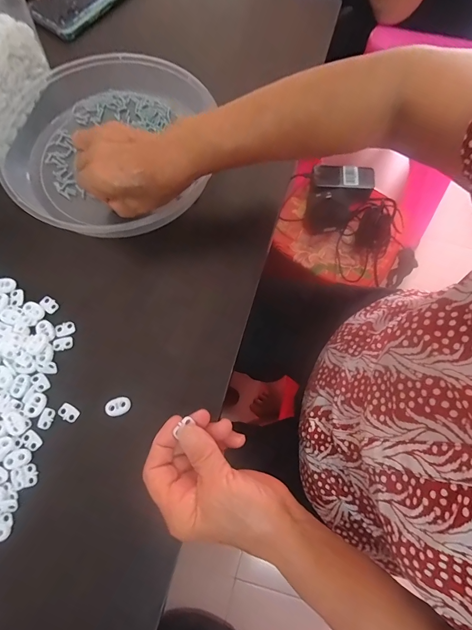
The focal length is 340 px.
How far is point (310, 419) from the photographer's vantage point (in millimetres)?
372

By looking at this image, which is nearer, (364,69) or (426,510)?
(426,510)

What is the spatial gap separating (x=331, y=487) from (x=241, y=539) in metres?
0.17

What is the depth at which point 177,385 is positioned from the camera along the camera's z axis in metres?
0.45

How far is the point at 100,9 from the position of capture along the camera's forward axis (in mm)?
511

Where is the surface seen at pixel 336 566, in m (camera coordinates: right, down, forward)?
(0.075, 0.186, 0.232)

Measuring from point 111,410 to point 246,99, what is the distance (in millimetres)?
302

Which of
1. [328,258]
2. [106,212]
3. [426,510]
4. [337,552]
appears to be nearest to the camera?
[426,510]

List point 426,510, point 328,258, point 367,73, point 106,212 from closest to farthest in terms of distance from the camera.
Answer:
point 426,510 → point 367,73 → point 106,212 → point 328,258

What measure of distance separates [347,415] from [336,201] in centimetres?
52.0

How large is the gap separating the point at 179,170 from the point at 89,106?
0.732ft

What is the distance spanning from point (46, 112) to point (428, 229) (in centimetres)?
76.7

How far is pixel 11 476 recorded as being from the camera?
0.968 feet

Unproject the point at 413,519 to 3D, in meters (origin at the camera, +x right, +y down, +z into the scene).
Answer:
(0.128, 0.148, 0.226)

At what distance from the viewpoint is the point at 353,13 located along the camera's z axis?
2.840 feet

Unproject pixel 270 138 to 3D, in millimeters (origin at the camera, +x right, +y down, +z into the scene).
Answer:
(31, -150, 307)

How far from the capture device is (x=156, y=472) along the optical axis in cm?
24.1

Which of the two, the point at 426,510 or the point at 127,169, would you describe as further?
the point at 127,169

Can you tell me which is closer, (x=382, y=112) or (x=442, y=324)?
(x=442, y=324)

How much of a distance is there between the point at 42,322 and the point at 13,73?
288 mm

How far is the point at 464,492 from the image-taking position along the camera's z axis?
0.631ft

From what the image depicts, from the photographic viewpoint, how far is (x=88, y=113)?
1.467 feet

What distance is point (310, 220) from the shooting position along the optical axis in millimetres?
735
